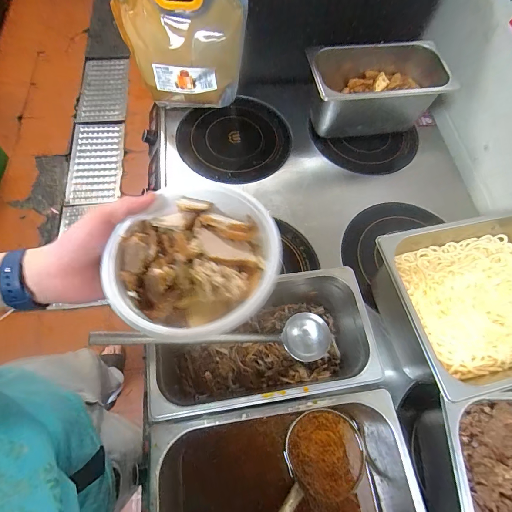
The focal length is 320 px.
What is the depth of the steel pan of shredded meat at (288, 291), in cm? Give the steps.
Opposite edges: (146, 364), (371, 323)
Actual size ≈ 35.7 cm
Size in the image = √((371 - 146)² + (364 - 323)²) = 229 px
Distance = focal length × actual size / size in the image = 320 × 35.7 / 229 = 49.9 cm
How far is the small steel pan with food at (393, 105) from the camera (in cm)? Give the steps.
Opposite edges: (313, 96), (457, 86)
Actual size ≈ 35.0 cm
Size in the image = √((457 - 313)² + (96 - 86)²) = 144 px
Distance = focal length × actual size / size in the image = 320 × 35.0 / 144 = 77.8 cm
